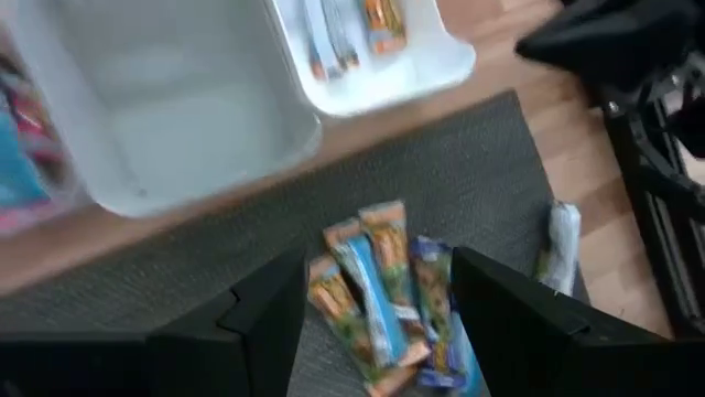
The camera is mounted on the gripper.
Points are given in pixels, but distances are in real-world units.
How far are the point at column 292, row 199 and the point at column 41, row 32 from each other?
about 194 mm
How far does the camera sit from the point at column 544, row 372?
about 65 mm
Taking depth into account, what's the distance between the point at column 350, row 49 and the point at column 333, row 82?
about 37 mm
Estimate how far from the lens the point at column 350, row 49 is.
about 326 mm
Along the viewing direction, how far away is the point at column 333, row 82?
about 320 mm
